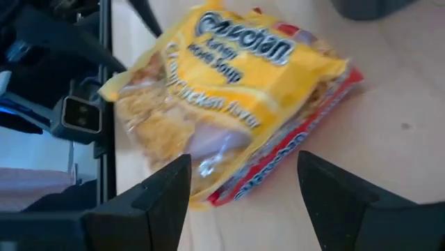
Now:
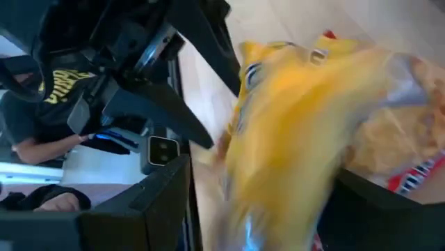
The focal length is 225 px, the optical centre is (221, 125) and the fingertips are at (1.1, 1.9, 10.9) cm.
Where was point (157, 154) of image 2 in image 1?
[74, 115]
